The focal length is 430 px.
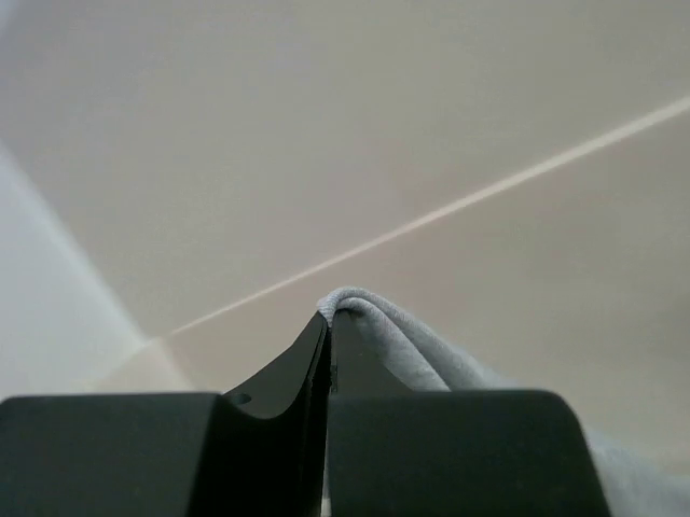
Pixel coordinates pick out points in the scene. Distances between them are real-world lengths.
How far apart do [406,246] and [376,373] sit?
53.6cm

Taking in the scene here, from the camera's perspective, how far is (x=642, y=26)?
0.408 metres

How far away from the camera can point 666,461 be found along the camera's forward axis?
2.068 ft

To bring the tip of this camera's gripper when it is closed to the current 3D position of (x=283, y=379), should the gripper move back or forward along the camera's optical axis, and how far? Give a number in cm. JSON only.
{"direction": "back", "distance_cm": 6.3}

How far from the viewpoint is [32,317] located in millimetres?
744

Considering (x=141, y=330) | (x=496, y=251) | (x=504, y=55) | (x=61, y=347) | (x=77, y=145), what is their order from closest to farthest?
1. (x=504, y=55)
2. (x=496, y=251)
3. (x=77, y=145)
4. (x=61, y=347)
5. (x=141, y=330)

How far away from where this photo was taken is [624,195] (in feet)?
1.604

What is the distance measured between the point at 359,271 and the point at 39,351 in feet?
1.916

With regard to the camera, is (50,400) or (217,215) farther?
(217,215)

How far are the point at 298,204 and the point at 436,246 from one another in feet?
0.711

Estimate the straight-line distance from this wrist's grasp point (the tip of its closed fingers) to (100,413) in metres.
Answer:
0.116

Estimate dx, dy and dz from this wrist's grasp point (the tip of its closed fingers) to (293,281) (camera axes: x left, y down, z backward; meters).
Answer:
(0.084, 0.013, -0.567)

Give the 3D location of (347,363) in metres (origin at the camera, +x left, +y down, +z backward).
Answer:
(0.000, 0.023, -0.095)

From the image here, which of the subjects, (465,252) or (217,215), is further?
(217,215)

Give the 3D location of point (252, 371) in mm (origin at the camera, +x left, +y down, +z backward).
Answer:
(188, 218, -848)

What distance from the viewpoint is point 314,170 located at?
61.6cm

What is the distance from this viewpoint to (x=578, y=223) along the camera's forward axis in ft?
1.708

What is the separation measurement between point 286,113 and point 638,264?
49.7 centimetres

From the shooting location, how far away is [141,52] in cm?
58.8

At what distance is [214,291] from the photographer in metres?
0.786

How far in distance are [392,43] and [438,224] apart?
0.235 metres

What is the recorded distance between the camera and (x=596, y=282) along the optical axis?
1.796ft

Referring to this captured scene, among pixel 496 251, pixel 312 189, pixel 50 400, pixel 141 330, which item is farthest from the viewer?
pixel 141 330

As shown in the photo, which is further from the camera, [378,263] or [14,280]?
[14,280]

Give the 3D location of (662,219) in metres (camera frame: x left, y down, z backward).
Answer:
(-0.367, -0.050, -0.487)

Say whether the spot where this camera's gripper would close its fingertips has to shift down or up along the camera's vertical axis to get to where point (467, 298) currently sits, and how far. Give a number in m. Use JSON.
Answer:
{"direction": "down", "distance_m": 0.034}

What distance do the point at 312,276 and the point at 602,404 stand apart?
19.12 inches
